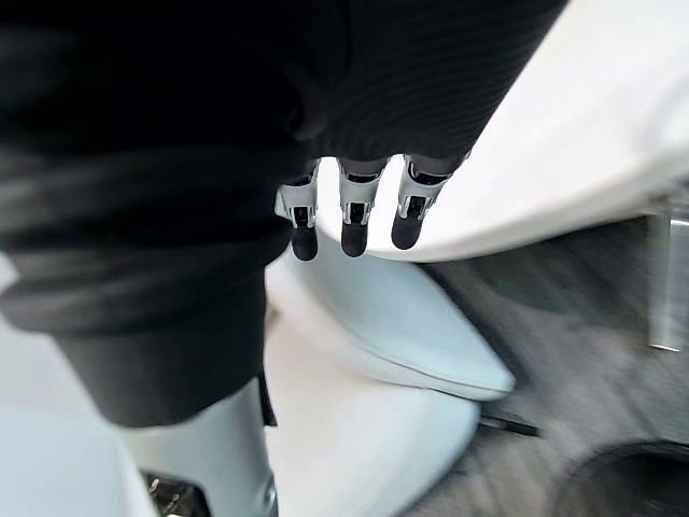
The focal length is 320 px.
how far away is the spot at (431, 98) from the camera in this shot
Answer in a sentence. That's 6.3 centimeters.
Between the spot at (509, 405) and the spot at (408, 192), which is further from where the shot was taken? Answer in a sentence. It's the spot at (509, 405).
does the camera sit more than 40 centimeters from the spot at (620, 362) yes
Please give distance of the spot at (438, 92) from the spot at (191, 274). Tell me briefly. Best guess: 5.5 centimeters.
Could you estimate how far the spot at (438, 92) is from the camera? Tell me briefly. About 6.1 centimeters.
What distance separates the spot at (355, 405) from the camera? Answer in a sentence. It's roughly 47.1 centimeters from the lens.
